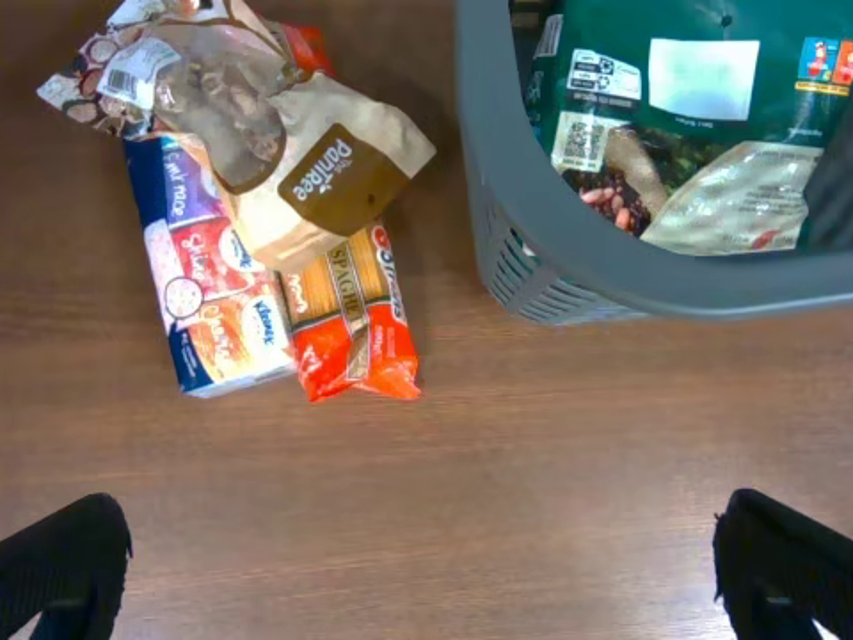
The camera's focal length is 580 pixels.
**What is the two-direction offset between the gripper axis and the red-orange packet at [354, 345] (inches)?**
The in-plane displacement from the gripper axis to the red-orange packet at [354, 345] amounts to 2.3 inches left and 4.4 inches down.

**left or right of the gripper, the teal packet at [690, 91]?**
In the photo, the teal packet at [690, 91] is found to the right of the gripper.

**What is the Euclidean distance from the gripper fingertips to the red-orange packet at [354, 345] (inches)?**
Distance from the claw tips to the red-orange packet at [354, 345] is estimated at 11.6 inches.

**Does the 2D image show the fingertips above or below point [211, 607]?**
In the 2D image, the fingertips are above point [211, 607].

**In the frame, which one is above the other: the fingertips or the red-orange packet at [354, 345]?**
In the frame, the red-orange packet at [354, 345] is above the fingertips.

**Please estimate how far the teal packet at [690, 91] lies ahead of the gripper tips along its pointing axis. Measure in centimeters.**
In the pointing direction, the distance still to close between the jaws and the teal packet at [690, 91] is 29.4 centimeters.

